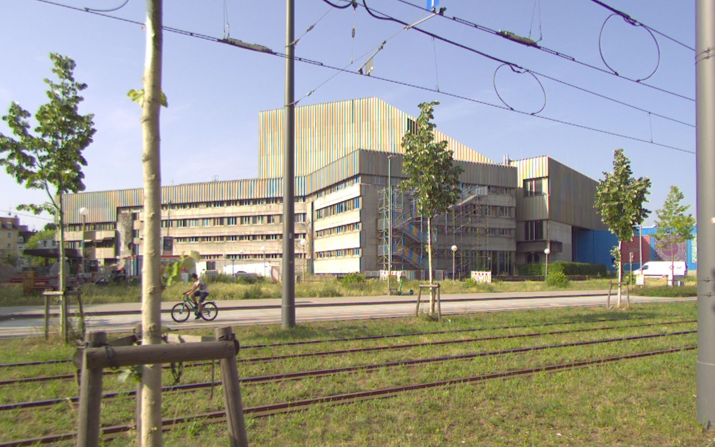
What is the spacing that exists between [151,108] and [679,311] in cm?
1993

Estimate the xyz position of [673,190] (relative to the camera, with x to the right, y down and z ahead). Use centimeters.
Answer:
(2430, -242, 3942)

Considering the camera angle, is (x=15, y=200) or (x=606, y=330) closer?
(x=15, y=200)

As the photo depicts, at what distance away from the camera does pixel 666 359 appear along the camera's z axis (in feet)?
26.7

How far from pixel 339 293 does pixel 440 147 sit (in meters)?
14.8

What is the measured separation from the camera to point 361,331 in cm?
1180

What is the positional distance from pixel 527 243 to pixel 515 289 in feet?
132

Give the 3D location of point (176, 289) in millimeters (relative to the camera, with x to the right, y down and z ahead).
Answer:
(-10472, 3645, 28836)

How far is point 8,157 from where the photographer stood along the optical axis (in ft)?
34.2

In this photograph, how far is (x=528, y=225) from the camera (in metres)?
80.1

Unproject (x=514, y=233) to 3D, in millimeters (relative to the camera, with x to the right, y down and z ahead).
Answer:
(23521, 1473, 75806)

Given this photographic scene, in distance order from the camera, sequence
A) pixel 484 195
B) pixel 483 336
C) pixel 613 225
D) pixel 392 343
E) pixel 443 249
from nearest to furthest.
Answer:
pixel 392 343, pixel 483 336, pixel 613 225, pixel 443 249, pixel 484 195

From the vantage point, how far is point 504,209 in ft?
236

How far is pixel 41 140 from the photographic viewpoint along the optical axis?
10451mm

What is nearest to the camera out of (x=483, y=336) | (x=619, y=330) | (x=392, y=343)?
(x=392, y=343)

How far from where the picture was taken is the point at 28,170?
9888 mm

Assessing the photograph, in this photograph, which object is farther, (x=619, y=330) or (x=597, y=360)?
(x=619, y=330)

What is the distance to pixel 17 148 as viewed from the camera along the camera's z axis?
10026mm

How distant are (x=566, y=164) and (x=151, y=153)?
283 ft

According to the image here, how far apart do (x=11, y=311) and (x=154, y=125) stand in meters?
19.8

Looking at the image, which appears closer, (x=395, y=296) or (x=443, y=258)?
(x=395, y=296)

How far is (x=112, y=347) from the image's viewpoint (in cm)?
904

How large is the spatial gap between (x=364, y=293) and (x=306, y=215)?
50394 millimetres
